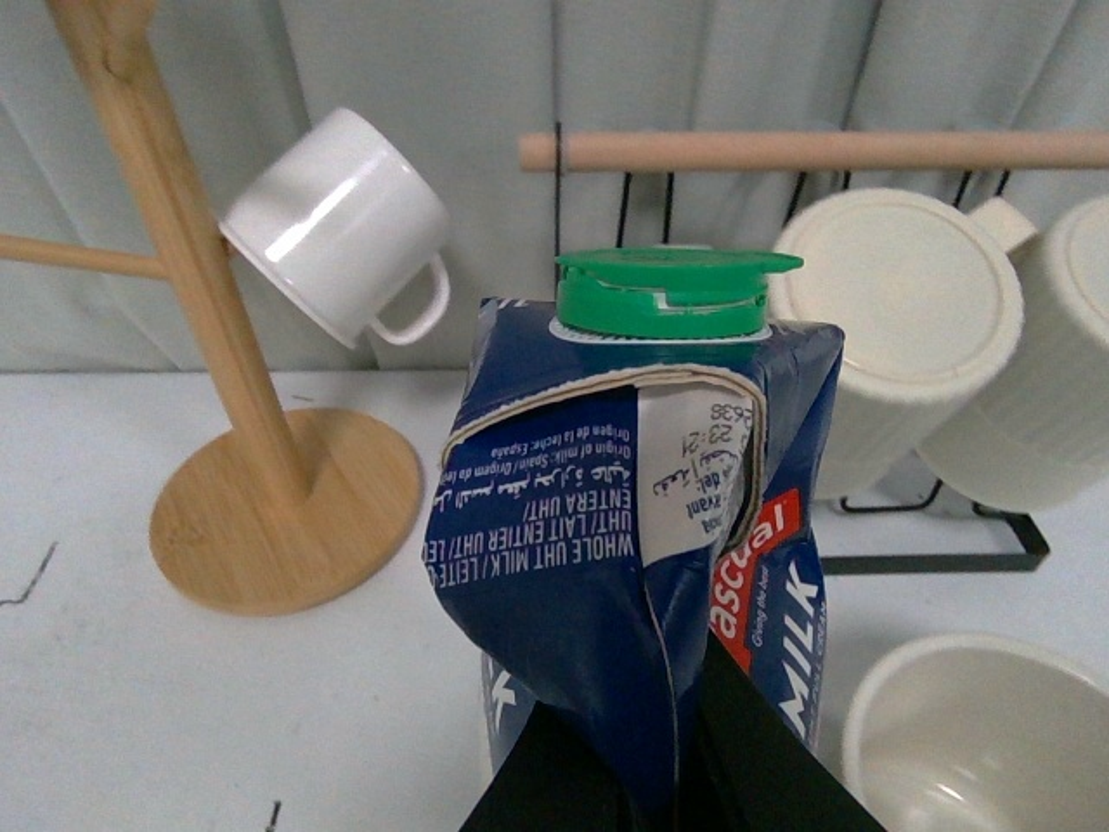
### Hooking the cup and towing it rightward across the picture would take it which way, away from the centre or toward the centre?
1. away from the centre 2. toward the centre
1.

### Turn the picture a full 360 degrees. Is the milk now to the right or left of the cup?
1. right 2. left
2.

### Keeping the wooden mug tree visible while masking the milk, from which side of the image should a card slide in: right or left?
1. right 2. left
1.

### Using a heat-style depth colormap where near is light and far is dark, would the wooden mug tree or the milk be the lighter patch? Select the wooden mug tree or the milk.
1. the wooden mug tree 2. the milk
2.

### When a scanner sweeps this picture from top to bottom, does it reach the wooden mug tree earlier than the milk?
1. yes 2. no
1.

### Assuming identical actual sizes, which would cover fewer pixels: the milk or the cup?
1. the cup 2. the milk
1.

